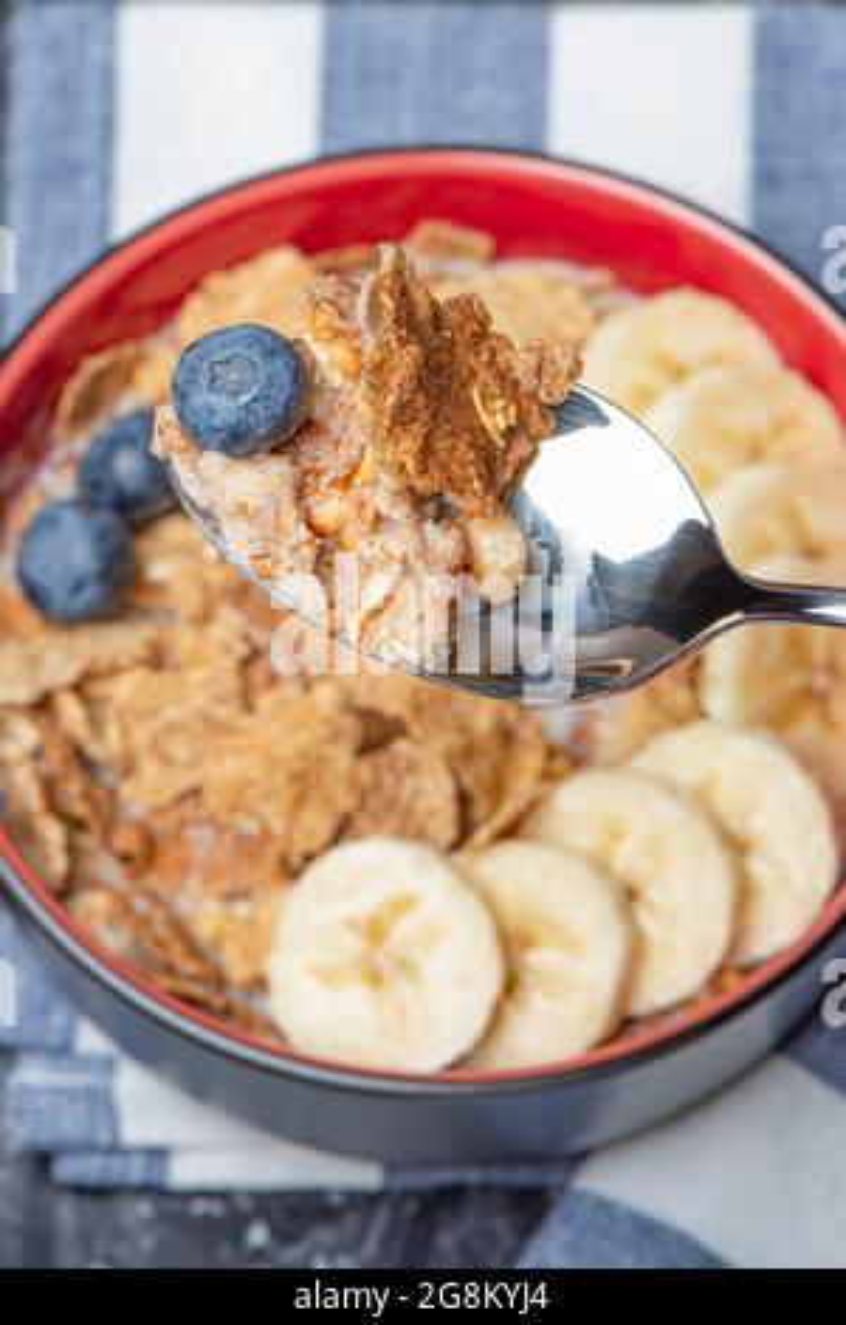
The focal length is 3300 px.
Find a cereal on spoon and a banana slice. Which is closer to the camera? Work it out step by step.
Cereal on spoon: at (370, 449), depth ≈ 35.6 cm
Banana slice: at (652, 875), depth ≈ 41.8 cm
Comparison: 35.6 < 41.8
Closer: cereal on spoon
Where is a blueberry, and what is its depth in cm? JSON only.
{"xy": [241, 390], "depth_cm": 34.6}
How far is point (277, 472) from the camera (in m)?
0.36
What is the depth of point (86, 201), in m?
0.48
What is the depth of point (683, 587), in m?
0.38
